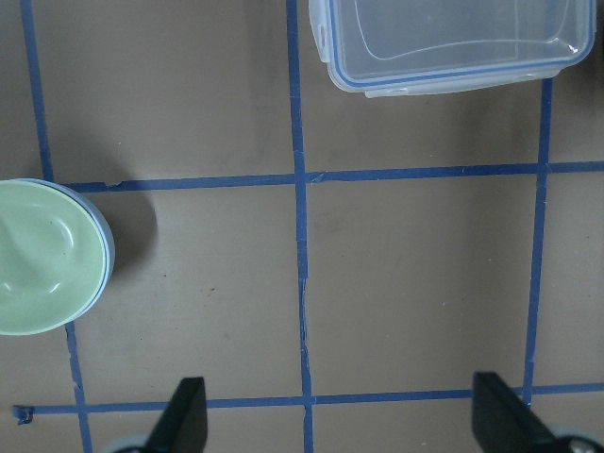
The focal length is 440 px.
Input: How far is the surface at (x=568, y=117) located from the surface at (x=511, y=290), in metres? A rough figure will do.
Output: 0.18 m
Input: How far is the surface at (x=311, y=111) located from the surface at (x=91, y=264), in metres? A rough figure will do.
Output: 0.26 m
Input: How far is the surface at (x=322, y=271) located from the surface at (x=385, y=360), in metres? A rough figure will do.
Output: 0.12 m
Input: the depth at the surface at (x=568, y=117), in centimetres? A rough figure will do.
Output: 42 cm
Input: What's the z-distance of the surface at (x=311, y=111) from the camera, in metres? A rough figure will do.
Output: 0.42 m
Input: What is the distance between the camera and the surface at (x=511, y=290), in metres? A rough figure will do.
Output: 0.45 m
